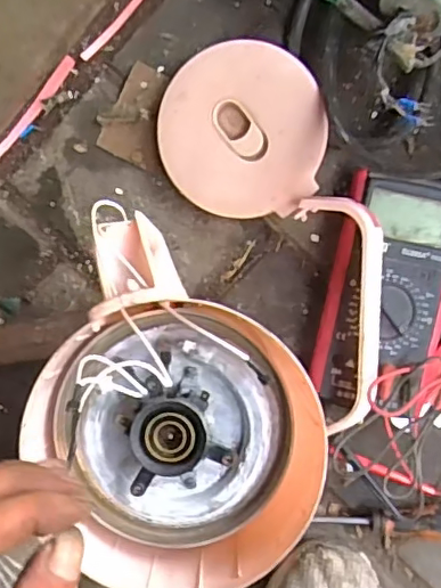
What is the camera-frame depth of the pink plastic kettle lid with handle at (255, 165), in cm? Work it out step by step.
Edge pixels: (165, 87), (368, 414)
Actual size across the line of sight ≈ 28.5 cm
Size in pixels = √((368 − 165)² + (414 − 87)²) = 385 px
Focal length ≈ 630 px
Depth = focal length × actual size / size in pixels = 630 × 28.5 / 385 = 46.6 cm
